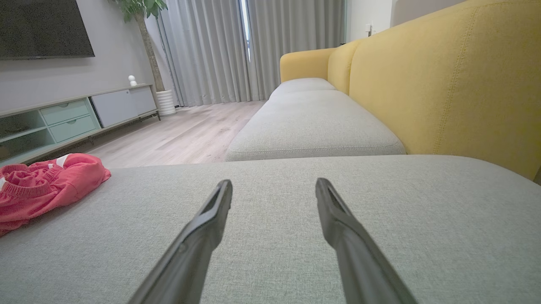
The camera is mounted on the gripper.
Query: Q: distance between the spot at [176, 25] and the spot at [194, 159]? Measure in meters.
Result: About 3.099 meters.
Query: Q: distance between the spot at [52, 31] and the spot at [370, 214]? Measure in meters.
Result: About 2.976 meters.
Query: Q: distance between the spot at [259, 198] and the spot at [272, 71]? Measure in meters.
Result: About 3.574 meters.
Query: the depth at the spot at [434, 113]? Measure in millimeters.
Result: About 515 millimeters.
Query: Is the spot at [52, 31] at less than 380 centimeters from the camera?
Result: Yep.
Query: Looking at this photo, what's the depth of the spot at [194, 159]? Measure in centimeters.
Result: About 150.5 centimeters.
